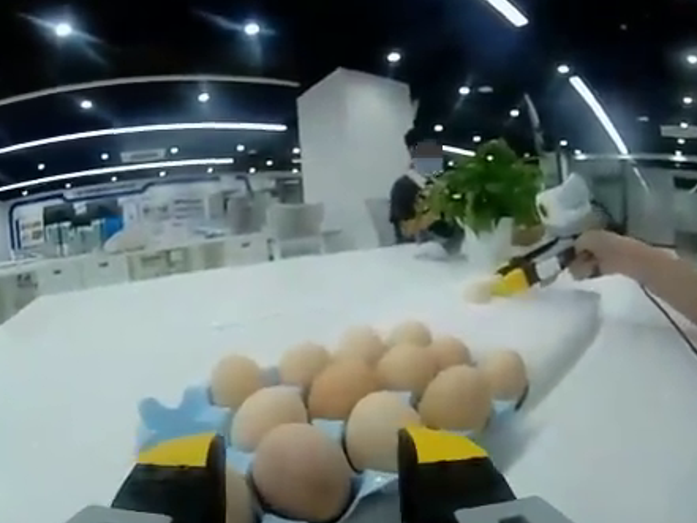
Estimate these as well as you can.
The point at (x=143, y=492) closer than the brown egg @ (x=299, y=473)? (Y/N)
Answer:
Y
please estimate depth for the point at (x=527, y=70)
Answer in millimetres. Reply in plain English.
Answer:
The camera is separated from the point at (x=527, y=70) by 3364 millimetres.
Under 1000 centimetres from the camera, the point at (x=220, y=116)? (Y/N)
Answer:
Y
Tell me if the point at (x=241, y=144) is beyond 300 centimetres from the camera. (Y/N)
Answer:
Y
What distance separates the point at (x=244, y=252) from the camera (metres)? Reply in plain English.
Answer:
The point at (x=244, y=252) sits 2.82 metres from the camera.
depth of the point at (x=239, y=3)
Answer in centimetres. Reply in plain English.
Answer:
The camera is separated from the point at (x=239, y=3) by 234 centimetres.
